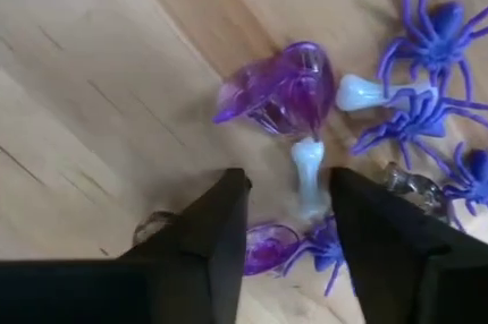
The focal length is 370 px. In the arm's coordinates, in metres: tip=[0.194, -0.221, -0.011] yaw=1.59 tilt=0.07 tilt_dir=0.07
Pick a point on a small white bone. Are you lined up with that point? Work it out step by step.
Small white bone: pixel (306, 150)
Spot straight below the gripper: (297, 182)
Gap right in the image ≈ 0.001 m
Gap up in the image ≈ 0.013 m
Image right, in the arm's axes = (cos(yaw), sin(yaw)) = (cos(1.59), sin(1.59)) = (-0.019, 1.000)
Image up, in the arm's axes = (-sin(yaw), cos(yaw)) = (-1.000, -0.019)
Move = gap right * image right + gap up * image up = 0.001 * (-0.019, 1.000) + 0.013 * (-1.000, -0.019) = (-0.013, 0.001) m
Target = tip + move = (0.194, -0.221) + (-0.013, 0.001) = (0.181, -0.220) m
Length of the move = sqrt((-0.013)^2 + 0.001^2) = 0.013 m
Lined up (within 0.02 m)? 0.013 < 0.02, so yes
